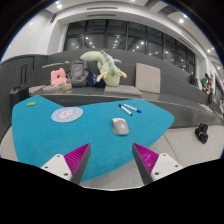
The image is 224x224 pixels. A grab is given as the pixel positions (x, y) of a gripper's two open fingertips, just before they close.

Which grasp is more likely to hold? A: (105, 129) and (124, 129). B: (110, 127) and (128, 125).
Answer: B

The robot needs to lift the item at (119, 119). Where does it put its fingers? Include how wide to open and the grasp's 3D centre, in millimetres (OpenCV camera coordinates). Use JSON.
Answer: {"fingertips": [[110, 125], [129, 128]], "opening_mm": 89, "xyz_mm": [36, 71, 398]}

